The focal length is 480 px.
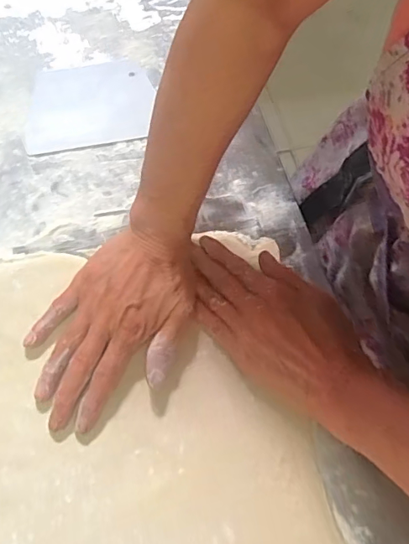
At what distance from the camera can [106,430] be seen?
410mm

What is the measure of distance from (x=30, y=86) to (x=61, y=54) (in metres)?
0.054

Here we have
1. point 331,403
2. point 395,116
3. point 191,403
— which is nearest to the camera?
point 395,116

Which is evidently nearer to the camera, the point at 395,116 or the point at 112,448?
the point at 395,116

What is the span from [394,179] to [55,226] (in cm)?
30.7

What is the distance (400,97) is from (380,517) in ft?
1.088

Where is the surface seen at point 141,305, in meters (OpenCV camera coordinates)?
(-0.053, 0.023, 0.401)

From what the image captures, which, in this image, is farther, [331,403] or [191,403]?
[191,403]

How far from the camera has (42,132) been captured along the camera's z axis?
0.461 m

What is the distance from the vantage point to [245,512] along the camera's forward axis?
412 mm

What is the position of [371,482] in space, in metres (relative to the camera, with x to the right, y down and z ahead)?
(0.122, 0.150, 0.444)

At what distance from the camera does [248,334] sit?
0.407m

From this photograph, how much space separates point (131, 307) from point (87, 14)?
35.8 cm

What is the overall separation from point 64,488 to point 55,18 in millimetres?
467

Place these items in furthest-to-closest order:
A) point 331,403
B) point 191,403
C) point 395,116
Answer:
point 191,403 > point 331,403 > point 395,116

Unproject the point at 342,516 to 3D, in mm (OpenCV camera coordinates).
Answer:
(95, 170, 432)

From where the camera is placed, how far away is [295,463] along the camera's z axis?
42.6cm

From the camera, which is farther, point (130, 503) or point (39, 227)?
point (39, 227)

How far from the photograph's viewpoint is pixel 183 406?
421mm

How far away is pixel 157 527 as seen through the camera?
40.2cm

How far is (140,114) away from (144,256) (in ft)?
0.566

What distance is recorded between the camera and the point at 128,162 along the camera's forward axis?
475 millimetres

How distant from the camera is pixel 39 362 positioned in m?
0.412
